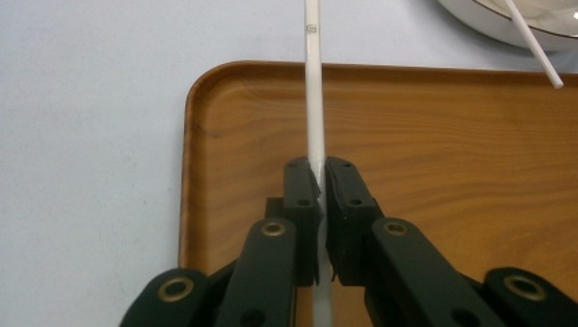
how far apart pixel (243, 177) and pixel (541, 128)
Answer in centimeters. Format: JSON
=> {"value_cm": 20.2}
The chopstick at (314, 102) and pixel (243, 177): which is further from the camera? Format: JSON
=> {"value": "pixel (243, 177)"}
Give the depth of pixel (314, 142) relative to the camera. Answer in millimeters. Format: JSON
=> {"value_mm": 99}
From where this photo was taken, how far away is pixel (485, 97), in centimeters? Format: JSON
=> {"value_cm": 20.4}
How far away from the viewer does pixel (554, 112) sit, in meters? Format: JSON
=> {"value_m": 0.208}
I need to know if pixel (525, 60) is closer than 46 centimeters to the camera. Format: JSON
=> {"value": true}
